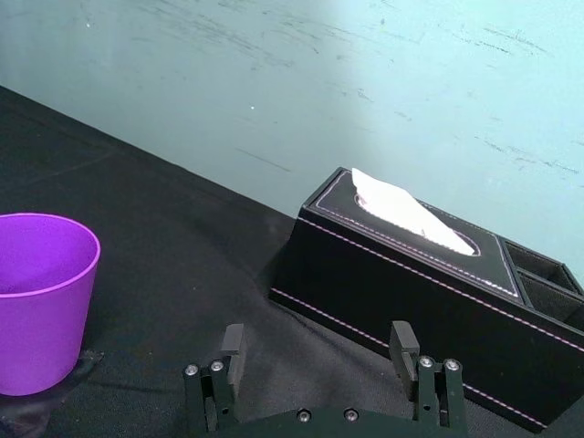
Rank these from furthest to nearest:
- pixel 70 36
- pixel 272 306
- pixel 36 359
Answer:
1. pixel 70 36
2. pixel 272 306
3. pixel 36 359

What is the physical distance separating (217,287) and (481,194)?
494 mm

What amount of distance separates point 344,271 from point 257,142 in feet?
1.58

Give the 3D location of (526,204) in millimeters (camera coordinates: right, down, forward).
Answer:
(379, -33, 587)

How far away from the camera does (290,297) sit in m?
0.30

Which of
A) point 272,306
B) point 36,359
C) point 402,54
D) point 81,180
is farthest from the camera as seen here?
point 402,54

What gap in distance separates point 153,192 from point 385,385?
30.5cm

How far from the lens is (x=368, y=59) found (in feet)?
1.92

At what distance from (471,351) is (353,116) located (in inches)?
18.05

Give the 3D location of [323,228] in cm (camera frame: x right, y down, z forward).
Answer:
(2.1, 0.3, 26.9)

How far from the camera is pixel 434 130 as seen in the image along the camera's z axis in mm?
590

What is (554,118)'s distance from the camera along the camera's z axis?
0.53 m

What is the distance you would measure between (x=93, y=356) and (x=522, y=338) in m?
0.28

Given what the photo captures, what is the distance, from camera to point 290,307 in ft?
1.01

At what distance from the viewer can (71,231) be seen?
0.643 feet

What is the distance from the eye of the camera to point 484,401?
27.8 cm

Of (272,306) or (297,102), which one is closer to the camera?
(272,306)

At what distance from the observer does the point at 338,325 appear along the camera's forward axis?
0.30 m

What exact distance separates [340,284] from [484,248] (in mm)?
132

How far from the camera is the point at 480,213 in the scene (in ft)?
2.02

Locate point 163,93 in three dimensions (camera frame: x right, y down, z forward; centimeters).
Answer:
(-27.0, -26.9, 73.2)

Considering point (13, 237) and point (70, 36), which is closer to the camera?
point (13, 237)

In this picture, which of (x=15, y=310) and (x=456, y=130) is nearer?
(x=15, y=310)
